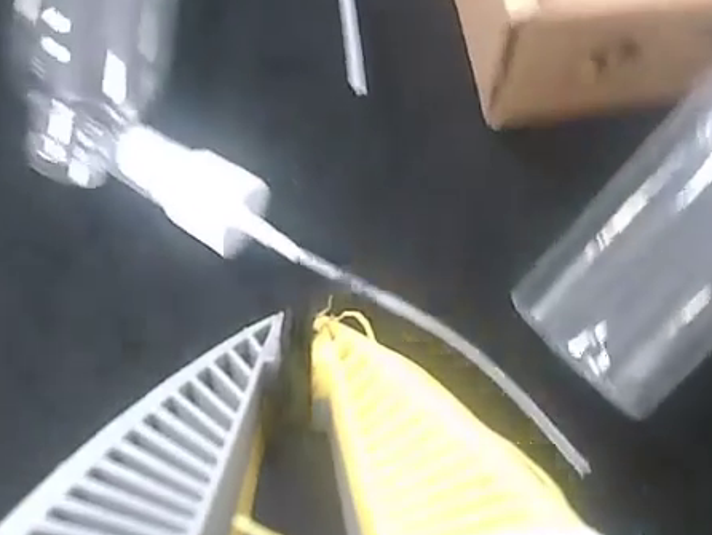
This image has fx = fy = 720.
Depth reading at pixel (47,202)? No need to be exact. Answer: 0.22 m
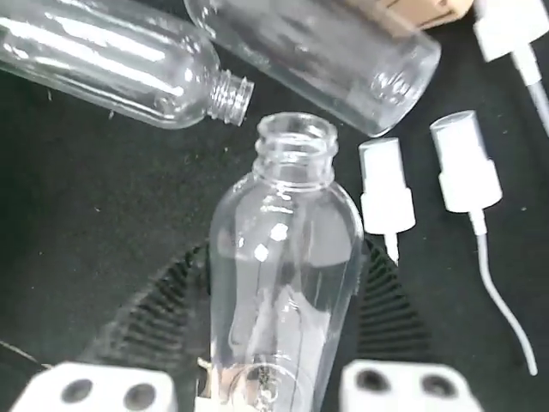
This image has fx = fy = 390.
Depth reading at pixel (521,288)? No need to be exact. Answer: 0.20 m
